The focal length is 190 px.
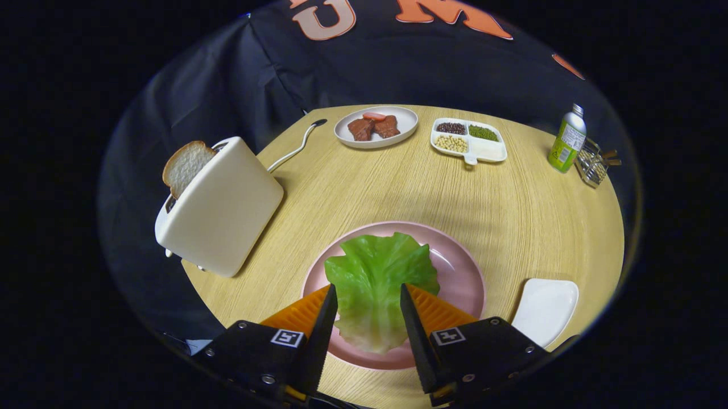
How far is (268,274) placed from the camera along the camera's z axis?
0.255 metres

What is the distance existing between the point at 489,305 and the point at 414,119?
45.2 cm

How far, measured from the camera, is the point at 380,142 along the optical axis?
35.5 cm

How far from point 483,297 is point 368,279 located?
125 mm

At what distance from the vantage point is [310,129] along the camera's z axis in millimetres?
529

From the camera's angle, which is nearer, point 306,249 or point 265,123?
point 306,249

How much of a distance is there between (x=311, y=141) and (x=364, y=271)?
458 millimetres

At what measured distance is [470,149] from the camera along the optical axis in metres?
0.299

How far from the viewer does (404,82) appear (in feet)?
1.679

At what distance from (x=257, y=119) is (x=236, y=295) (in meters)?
0.944

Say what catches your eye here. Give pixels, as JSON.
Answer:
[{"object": "green bottle", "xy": [567, 141]}]

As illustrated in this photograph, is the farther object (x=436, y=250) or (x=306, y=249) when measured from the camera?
(x=306, y=249)

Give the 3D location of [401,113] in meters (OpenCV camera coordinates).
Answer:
(0.088, -0.303, 0.436)

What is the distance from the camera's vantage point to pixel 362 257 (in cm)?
16.4

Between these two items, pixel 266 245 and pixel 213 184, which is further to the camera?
pixel 266 245

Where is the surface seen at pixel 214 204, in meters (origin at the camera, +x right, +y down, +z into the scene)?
(-0.215, -0.011, 0.194)

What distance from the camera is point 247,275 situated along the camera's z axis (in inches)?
10.23

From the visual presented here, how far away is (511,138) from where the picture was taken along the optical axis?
0.322 metres
